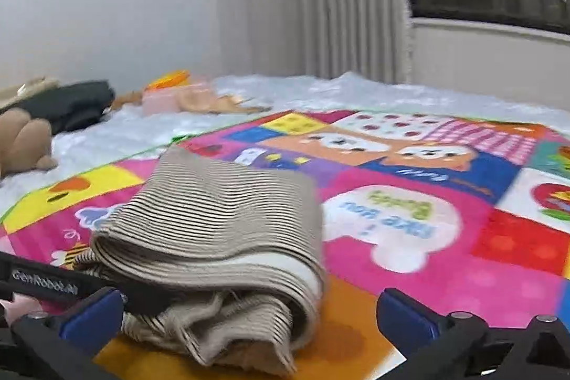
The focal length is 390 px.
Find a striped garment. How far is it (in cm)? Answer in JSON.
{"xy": [230, 238], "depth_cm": 24.9}
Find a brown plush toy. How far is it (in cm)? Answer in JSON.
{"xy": [17, 140], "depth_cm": 60.6}
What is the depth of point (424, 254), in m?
0.310
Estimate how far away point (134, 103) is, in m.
1.150
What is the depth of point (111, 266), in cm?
22.8
